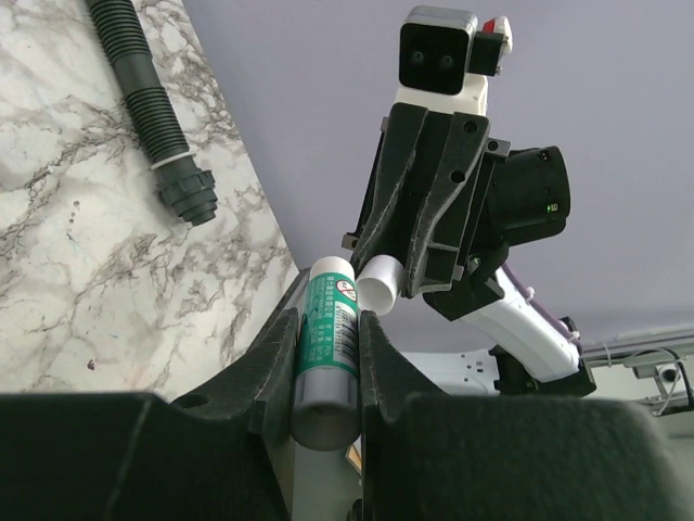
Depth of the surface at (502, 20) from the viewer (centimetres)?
About 26.0 cm
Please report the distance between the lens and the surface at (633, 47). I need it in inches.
About 22.9 in
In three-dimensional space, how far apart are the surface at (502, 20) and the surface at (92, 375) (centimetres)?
About 43.8 cm
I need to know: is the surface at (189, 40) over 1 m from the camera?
No
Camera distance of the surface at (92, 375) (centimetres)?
About 39.0 cm
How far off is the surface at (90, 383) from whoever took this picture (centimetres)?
About 38.6 cm
